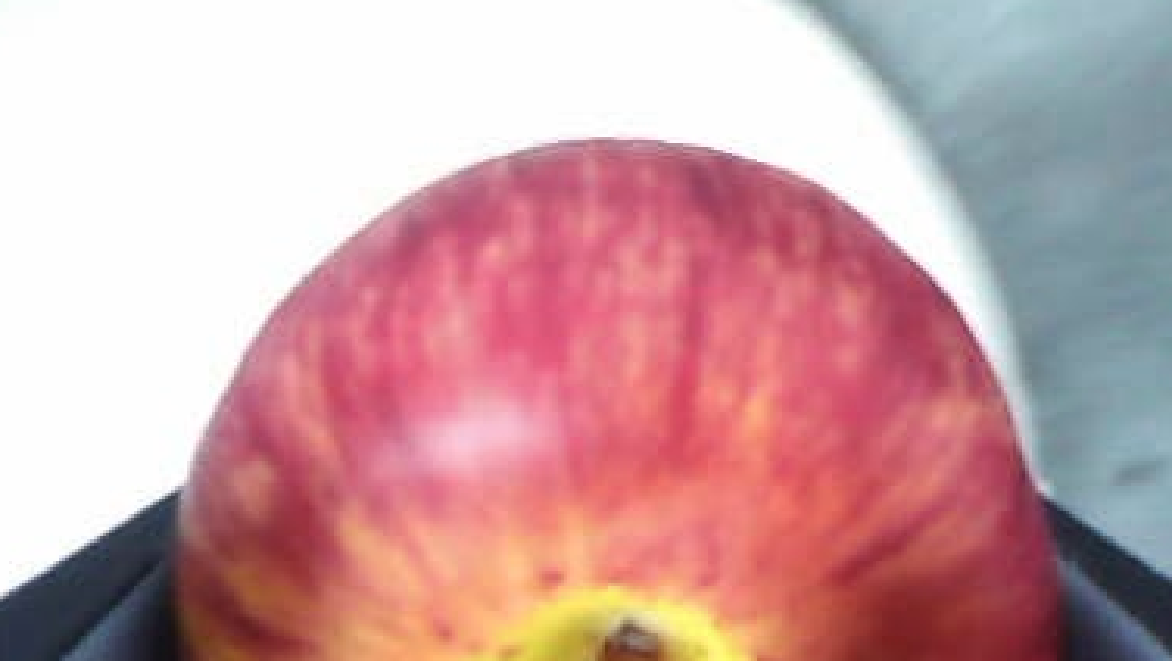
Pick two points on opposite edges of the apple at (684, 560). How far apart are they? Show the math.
Physical size ≈ 6.3 cm
Edge pixels: (175, 566), (1051, 557)
Size in pixels = √((1051 - 175)² + (566 - 557)²) = 876 px
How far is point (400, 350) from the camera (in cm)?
9.1
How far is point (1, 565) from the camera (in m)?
0.240
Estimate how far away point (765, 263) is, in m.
0.093
